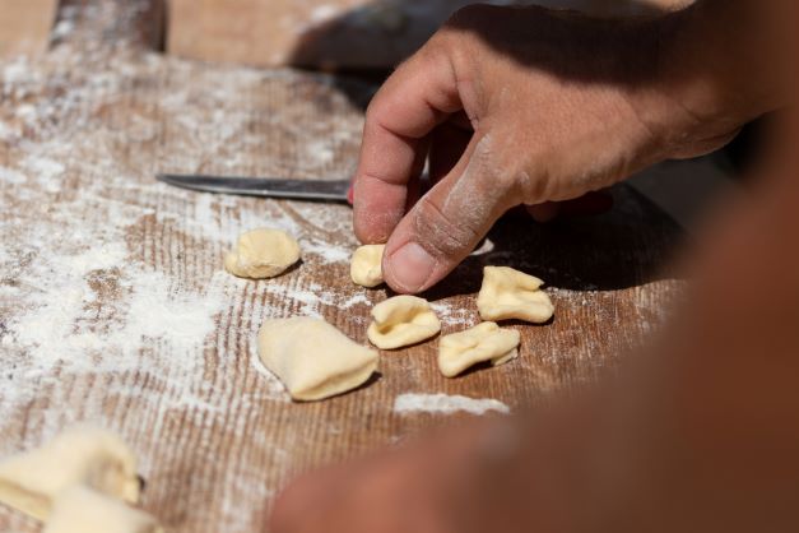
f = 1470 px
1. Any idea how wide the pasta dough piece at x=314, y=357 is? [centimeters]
That'd be about 2.9 centimeters.
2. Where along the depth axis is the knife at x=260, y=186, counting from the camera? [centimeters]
About 64.7 centimeters.
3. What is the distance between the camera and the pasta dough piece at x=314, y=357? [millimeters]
The depth is 526 millimeters.
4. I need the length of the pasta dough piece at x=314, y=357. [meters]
Roughly 0.043 meters at its longest.
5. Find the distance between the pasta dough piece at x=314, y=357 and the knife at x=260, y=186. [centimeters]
Approximately 14.2 centimeters.
